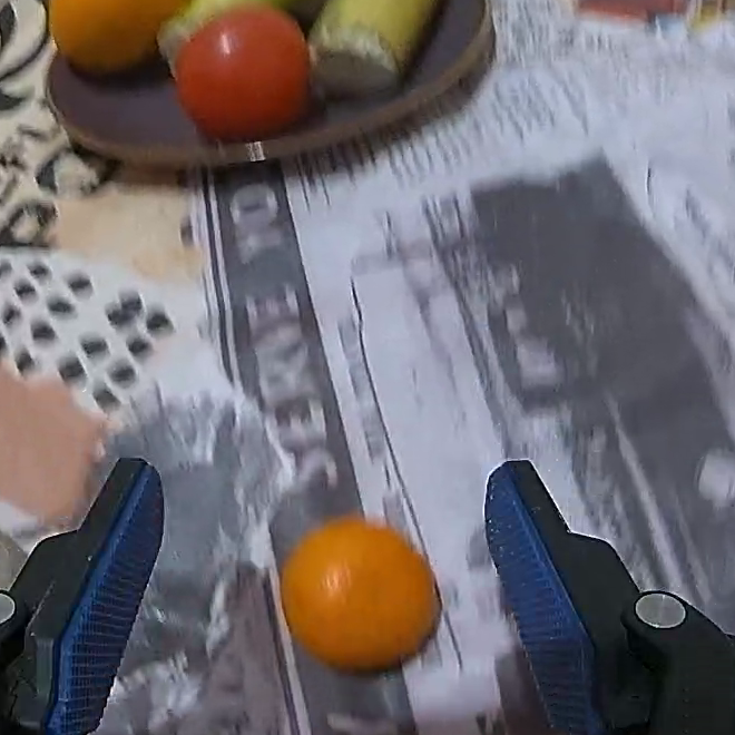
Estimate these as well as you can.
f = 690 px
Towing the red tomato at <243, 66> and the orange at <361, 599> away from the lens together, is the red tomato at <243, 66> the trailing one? no
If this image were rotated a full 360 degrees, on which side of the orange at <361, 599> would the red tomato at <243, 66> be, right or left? left
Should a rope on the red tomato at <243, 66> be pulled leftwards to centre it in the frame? no
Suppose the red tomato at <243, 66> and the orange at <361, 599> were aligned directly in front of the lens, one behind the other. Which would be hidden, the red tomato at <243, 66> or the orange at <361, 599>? the red tomato
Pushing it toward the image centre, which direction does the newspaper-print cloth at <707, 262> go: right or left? left
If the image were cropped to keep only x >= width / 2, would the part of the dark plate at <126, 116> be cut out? yes
